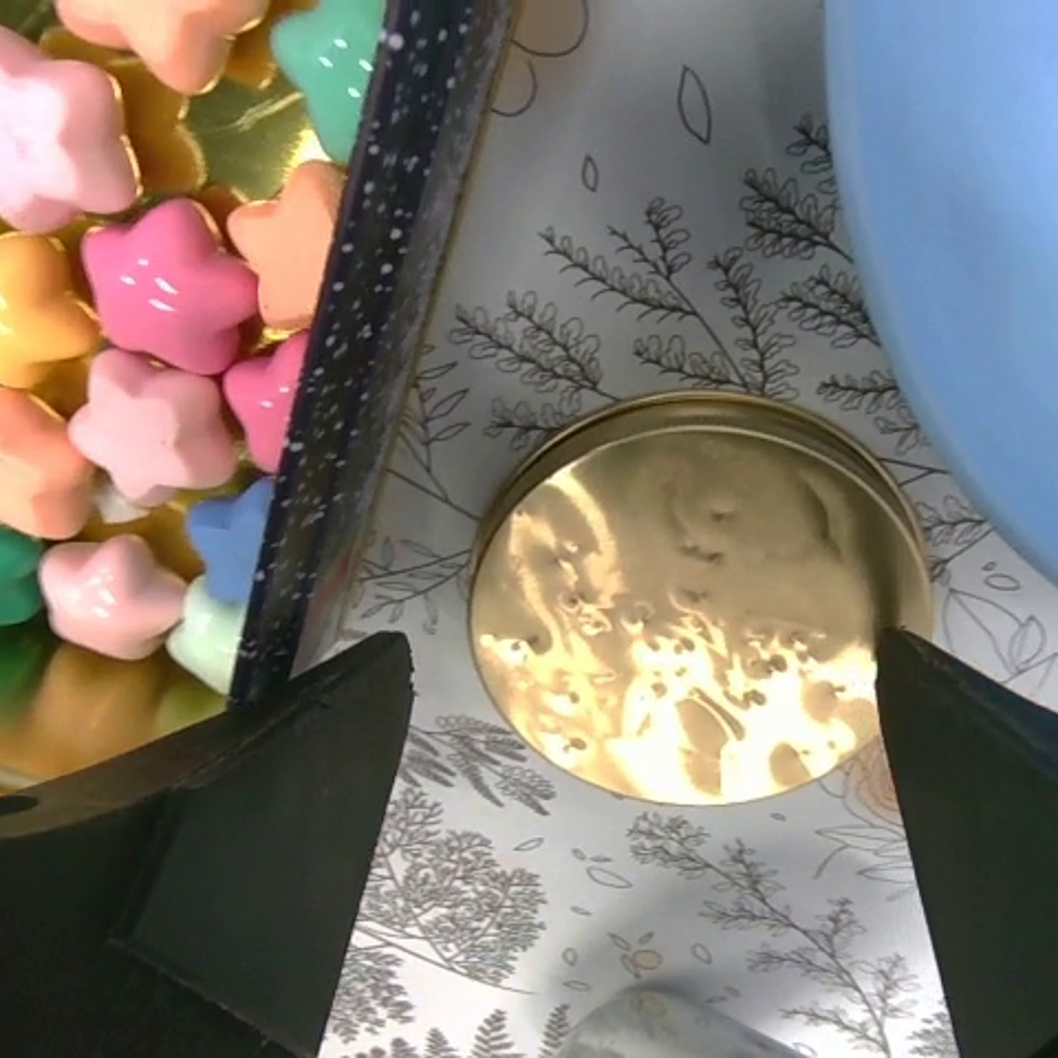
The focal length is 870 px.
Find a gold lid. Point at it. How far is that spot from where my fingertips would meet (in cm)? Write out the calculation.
Where the fingertips would meet: at (643, 650), depth ≈ 14.9 cm
Gold lid: at (699, 602), depth ≈ 14.0 cm
Ahead = object depth - fingertip depth = 14.0 - 14.9 = -0.9 cm
Right of the fingertips ≈ 0.9 cm
Down from the fingertips ≈ -0.9 cm
Total distance = √(ahead² + right² + down²) = √((-0.9)² + 0.9² + (-0.9)²) = 1.6 cm
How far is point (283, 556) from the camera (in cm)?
9.7
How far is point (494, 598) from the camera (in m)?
0.15
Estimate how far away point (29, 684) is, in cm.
14.5
